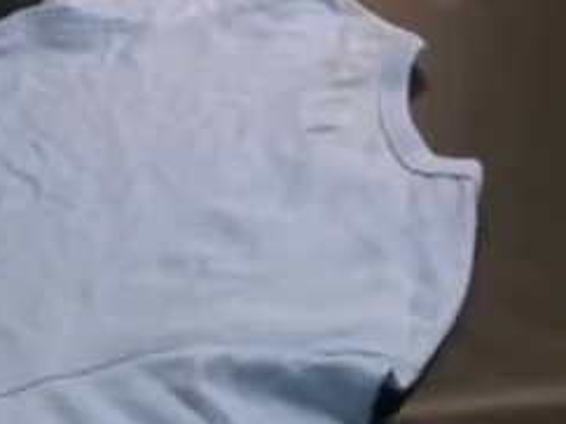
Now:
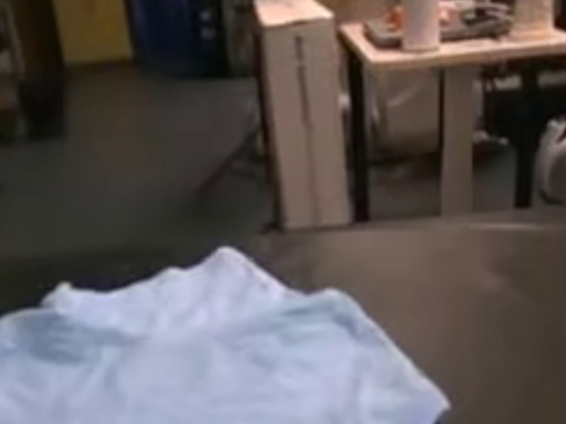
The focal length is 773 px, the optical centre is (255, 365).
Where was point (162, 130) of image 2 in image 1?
out of view
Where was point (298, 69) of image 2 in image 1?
out of view
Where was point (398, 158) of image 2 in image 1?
out of view
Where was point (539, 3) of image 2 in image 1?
out of view
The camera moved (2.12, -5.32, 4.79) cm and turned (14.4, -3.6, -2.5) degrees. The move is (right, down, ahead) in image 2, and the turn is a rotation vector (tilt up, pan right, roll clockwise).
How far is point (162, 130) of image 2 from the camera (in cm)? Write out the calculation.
Match in image 1: out of view, so can't triangulate
Depth by eye ≈ 454.2 cm
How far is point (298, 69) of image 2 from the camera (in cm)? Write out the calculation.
Match in image 1: out of view, so can't triangulate
Depth by eye ≈ 124.1 cm
